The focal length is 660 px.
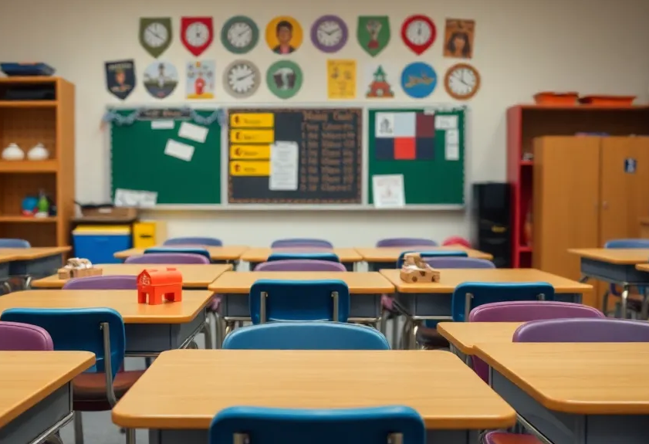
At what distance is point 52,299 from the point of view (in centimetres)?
260

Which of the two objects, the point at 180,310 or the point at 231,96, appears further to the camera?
the point at 231,96

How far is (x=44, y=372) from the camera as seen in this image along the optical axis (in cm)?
147

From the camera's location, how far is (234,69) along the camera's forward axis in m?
6.64

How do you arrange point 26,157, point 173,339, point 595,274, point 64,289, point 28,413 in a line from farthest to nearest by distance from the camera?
point 26,157, point 595,274, point 64,289, point 173,339, point 28,413

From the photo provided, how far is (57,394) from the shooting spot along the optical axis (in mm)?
1503

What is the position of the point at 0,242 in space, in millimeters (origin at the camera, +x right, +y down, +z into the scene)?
(-2608, 161, 5205)

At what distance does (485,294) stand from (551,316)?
553 mm

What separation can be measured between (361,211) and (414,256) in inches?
138

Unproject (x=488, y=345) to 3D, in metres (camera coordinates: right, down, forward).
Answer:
(0.44, 0.33, 1.83)

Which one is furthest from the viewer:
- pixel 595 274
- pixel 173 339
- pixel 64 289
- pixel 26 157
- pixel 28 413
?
pixel 26 157

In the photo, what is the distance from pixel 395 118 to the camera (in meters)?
6.67

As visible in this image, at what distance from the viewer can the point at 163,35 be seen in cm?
662

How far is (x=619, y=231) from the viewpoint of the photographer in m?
6.32

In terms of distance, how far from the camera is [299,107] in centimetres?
662

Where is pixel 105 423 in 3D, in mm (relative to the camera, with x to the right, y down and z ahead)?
(-1159, 1065, 3453)

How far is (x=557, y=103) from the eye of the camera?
251 inches

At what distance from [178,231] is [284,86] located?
1820 millimetres

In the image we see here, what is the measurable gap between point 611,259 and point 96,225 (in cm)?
446

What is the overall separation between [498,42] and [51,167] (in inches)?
179

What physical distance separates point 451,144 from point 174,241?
2970mm

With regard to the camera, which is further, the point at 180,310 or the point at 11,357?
the point at 180,310

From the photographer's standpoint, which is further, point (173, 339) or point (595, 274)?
point (595, 274)
